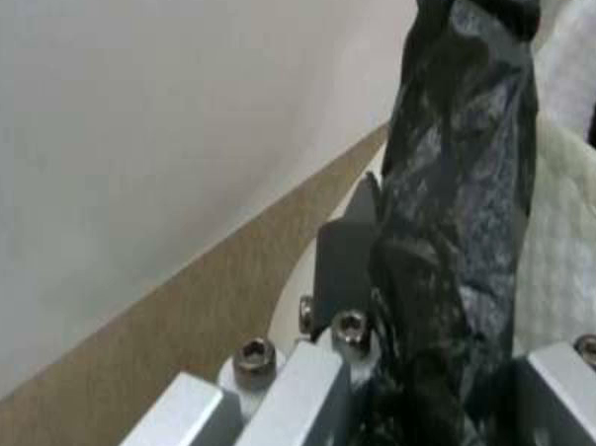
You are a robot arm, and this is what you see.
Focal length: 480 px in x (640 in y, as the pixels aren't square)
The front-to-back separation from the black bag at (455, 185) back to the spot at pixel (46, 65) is 0.22 m.
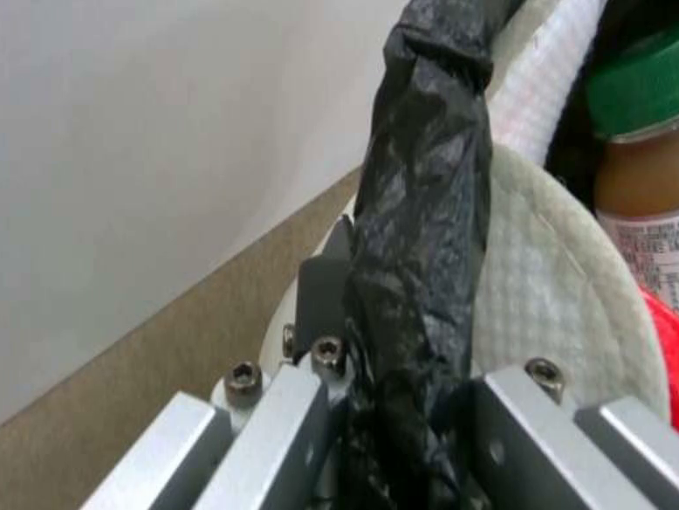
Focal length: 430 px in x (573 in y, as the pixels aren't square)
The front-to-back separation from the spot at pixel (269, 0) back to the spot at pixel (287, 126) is 0.09 m.
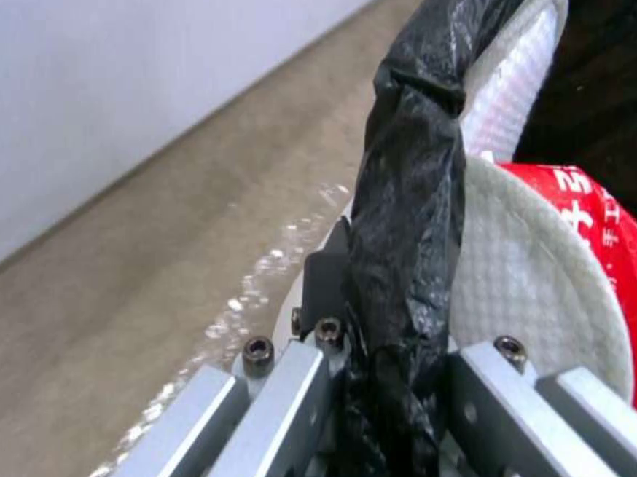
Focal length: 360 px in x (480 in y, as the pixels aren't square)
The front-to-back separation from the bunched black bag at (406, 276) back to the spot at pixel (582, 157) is 0.09 m.
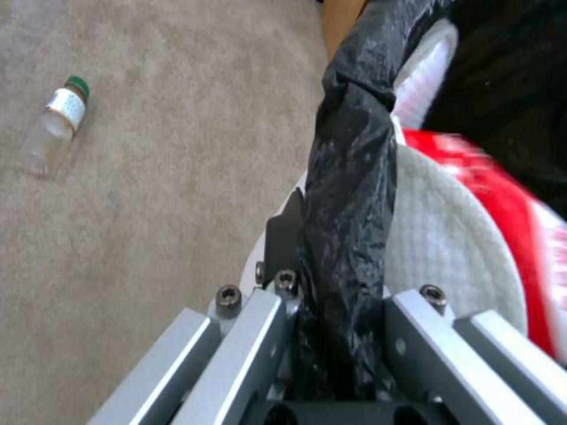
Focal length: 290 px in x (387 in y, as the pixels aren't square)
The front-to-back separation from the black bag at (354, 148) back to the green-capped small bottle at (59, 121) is 0.41 m.
